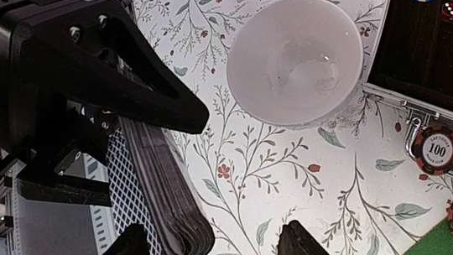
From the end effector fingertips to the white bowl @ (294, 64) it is 21 centimeters.
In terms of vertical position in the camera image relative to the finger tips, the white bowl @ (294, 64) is further up.
